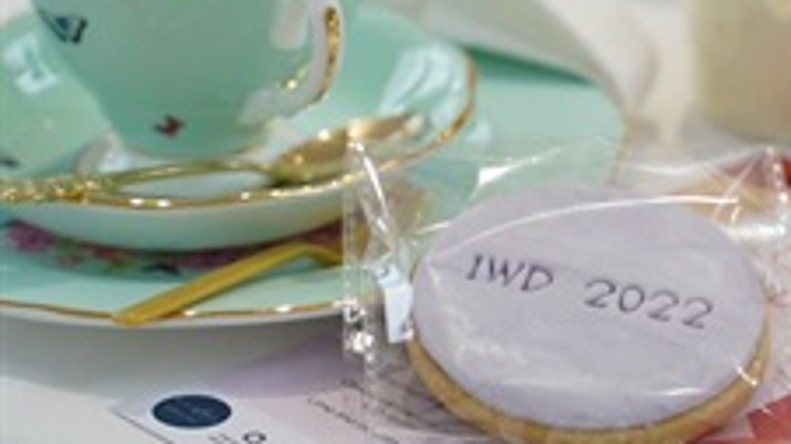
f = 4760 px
What's the depth to the iced cookie near (589, 323)?
[a] 70.5cm
[b] 111.9cm
[c] 28.0cm
[d] 44.4cm
b
